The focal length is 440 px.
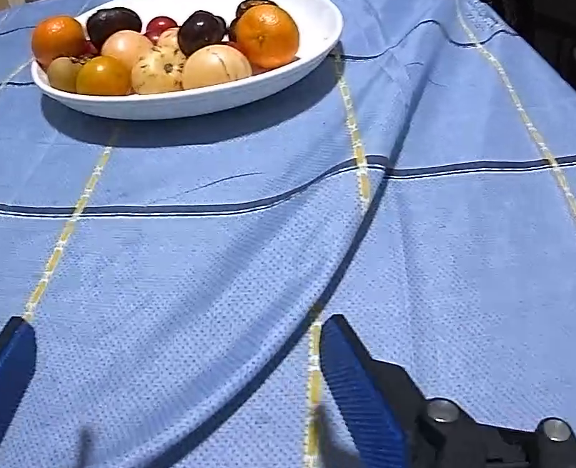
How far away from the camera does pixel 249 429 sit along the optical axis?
151 mm

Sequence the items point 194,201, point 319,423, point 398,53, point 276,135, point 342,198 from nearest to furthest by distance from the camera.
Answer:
point 319,423 → point 342,198 → point 194,201 → point 276,135 → point 398,53

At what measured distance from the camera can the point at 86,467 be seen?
13.6 centimetres

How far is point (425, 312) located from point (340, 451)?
7.0cm

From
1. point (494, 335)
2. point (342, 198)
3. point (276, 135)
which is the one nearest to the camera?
point (494, 335)

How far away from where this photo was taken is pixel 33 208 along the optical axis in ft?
0.75

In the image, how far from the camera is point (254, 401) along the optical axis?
159mm

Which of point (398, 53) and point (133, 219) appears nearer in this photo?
point (133, 219)

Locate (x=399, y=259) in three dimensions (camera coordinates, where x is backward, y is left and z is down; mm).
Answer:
(-204, -53, 12)

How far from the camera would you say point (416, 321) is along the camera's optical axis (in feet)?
0.60

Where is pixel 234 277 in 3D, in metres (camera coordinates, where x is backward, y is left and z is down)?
(-0.194, 0.023, 0.019)

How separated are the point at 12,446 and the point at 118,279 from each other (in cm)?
9.3

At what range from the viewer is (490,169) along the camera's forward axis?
0.792 ft

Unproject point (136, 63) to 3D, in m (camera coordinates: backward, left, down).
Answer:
(-0.280, 0.103, -0.121)

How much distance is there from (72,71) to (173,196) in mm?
131

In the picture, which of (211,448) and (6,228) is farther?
(6,228)

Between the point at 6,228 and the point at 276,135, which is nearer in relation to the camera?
the point at 6,228

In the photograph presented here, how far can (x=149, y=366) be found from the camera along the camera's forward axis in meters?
0.17

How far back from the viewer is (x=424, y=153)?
0.25 m

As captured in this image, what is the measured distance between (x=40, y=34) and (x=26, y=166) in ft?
0.39

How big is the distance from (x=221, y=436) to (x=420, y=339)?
8.8 centimetres

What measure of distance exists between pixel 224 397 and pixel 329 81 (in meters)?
0.25

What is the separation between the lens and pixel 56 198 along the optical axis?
0.765 feet
